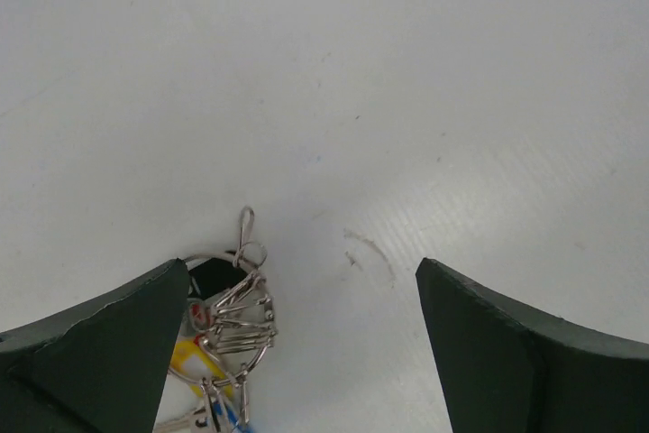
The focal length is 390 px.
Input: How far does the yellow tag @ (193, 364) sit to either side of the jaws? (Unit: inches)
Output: The horizontal offset in the image from the tool tip to the yellow tag @ (193, 364) is 2.9 inches left.
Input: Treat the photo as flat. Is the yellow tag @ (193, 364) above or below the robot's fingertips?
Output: The yellow tag @ (193, 364) appears below the robot's fingertips in the photo.
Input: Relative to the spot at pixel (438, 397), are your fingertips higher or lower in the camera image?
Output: In the camera image, the fingertips appear higher than the spot at pixel (438, 397).
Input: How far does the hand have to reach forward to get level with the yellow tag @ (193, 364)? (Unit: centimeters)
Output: Depth-wise, along the approach, the yellow tag @ (193, 364) lies in front of the fingers by 0.7 centimeters.
